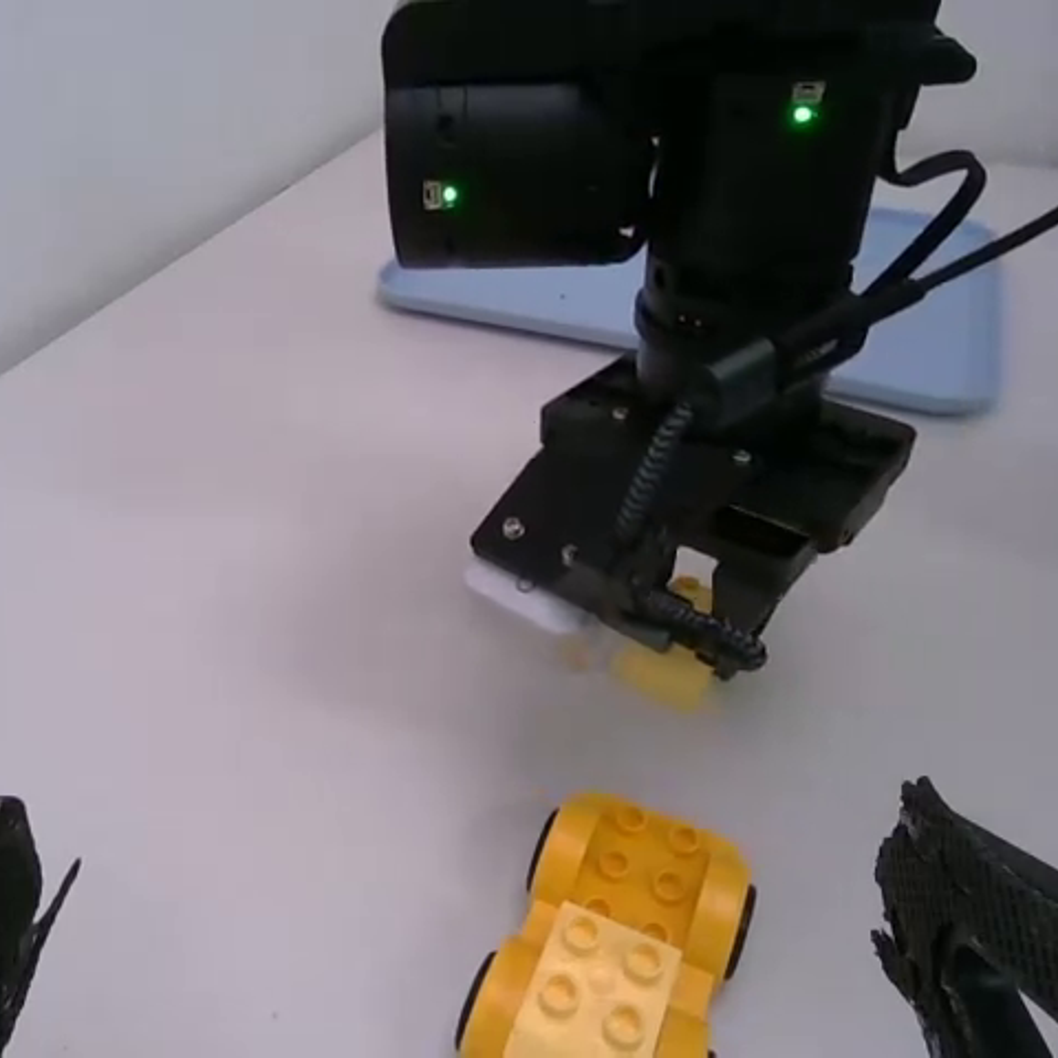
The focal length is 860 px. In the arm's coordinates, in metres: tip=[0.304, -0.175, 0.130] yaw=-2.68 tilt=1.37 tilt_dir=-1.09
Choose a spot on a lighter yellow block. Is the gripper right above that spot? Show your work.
Lighter yellow block: pixel (589, 988)
Where the gripper would land: below the image
Gap right in the image ≈ 0.023 m
Gap up in the image ≈ 0.042 m
Image right, in the arm's axes = (cos(yaw), sin(yaw)) = (cos(-2.68), sin(-2.68)) = (-0.895, -0.445)
Image up, in the arm's axes = (-sin(yaw), cos(yaw)) = (0.445, -0.895)
Move = gap right * image right + gap up * image up = 0.023 * (-0.895, -0.445) + 0.042 * (0.445, -0.895) = (-0.002, -0.048) m
New position = tip + move = (0.304, -0.175) + (-0.002, -0.048) = (0.302, -0.223) m
Length of the move = sqrt((-0.002)^2 + (-0.048)^2) = 0.048 m
Lined up (within 0.02 m)? 0.048 >= 0.02, so no
